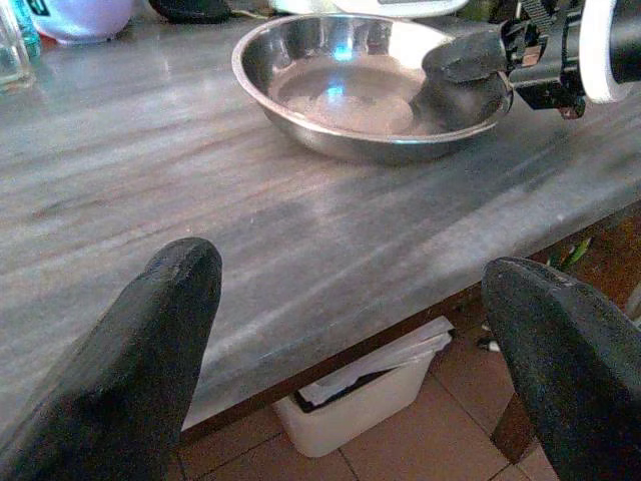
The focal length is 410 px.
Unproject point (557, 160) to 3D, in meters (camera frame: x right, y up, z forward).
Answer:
(0.117, 0.039, 0.201)

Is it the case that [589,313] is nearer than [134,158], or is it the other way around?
[589,313]

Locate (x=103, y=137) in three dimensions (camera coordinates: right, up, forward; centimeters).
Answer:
(-12.8, 5.9, 23.4)

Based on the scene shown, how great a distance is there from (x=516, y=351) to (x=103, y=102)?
30.2 centimetres

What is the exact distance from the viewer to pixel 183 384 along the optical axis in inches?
3.02

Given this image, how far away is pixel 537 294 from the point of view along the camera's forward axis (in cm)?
8.0

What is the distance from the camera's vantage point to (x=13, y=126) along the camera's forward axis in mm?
248

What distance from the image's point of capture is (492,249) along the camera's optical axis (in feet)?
0.527

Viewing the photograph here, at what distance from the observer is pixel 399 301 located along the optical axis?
0.142 m

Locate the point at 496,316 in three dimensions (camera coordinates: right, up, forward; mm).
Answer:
(40, -18, 95)

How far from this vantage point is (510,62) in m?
0.222

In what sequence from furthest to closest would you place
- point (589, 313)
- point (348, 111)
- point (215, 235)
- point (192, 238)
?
point (348, 111) → point (215, 235) → point (192, 238) → point (589, 313)

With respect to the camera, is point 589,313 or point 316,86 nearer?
point 589,313

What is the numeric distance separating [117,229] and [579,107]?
0.792 ft

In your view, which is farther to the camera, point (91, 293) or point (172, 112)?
point (172, 112)

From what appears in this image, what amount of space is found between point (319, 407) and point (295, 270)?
1.763 feet

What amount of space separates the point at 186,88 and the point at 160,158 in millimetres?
112

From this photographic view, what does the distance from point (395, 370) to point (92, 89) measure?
1.944ft

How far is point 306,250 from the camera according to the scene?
0.156 meters

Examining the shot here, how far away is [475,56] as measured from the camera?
9.31 inches

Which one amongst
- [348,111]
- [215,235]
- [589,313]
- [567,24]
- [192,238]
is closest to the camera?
[589,313]

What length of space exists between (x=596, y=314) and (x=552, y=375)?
0.044 feet

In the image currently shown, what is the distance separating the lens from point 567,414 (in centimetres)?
6.8
